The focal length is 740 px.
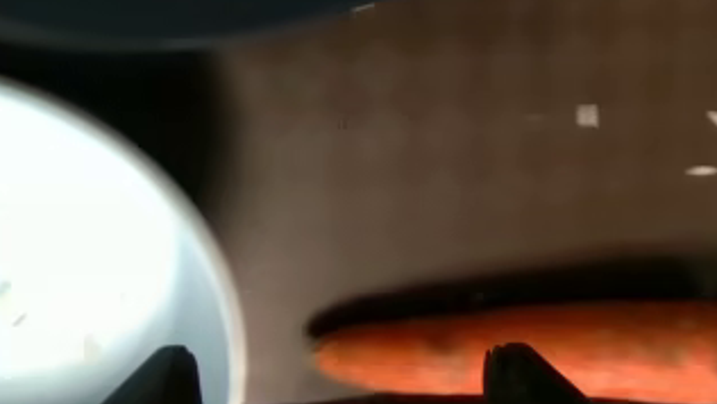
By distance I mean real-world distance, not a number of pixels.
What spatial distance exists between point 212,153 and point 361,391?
8.1cm

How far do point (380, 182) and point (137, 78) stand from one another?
0.07 metres

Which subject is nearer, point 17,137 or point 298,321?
point 17,137

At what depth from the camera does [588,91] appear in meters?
0.20

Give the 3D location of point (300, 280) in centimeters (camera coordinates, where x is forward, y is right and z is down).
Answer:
(19.7, -1.5, 2.0)

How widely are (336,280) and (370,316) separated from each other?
0.01 meters

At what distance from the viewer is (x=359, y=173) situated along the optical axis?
0.626 feet

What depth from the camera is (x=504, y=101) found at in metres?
0.19

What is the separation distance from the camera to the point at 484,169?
199 mm

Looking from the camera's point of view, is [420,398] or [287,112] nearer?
[287,112]

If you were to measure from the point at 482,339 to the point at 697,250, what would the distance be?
0.255ft

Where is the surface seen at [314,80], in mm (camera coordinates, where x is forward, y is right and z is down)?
(180, -11, -30)

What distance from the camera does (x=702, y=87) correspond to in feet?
0.68

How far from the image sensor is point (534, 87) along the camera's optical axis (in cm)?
19.4

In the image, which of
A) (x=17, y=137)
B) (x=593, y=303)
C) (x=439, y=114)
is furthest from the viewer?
(x=593, y=303)

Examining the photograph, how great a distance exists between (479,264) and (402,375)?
0.04m

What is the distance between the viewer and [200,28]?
0.12 metres

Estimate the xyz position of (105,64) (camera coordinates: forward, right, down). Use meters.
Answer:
(0.167, -0.059, -0.032)

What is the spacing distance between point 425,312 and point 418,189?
0.04 m

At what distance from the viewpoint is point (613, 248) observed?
0.712 ft

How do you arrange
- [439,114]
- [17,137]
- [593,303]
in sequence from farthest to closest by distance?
[593,303] > [439,114] > [17,137]

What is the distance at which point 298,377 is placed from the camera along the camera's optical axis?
8.13 inches
